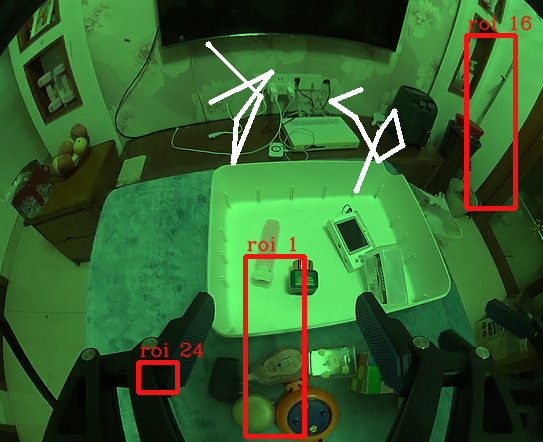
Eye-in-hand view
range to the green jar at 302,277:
295 mm
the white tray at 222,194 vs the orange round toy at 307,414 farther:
the white tray
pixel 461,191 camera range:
1230 mm
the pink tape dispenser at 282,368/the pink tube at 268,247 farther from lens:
the pink tube
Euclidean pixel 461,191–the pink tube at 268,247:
1635 mm
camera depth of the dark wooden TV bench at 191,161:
918 mm
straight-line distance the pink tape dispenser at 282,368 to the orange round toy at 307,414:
67 mm
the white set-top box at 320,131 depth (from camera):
988 mm
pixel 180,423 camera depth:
204 mm
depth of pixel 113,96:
808 mm
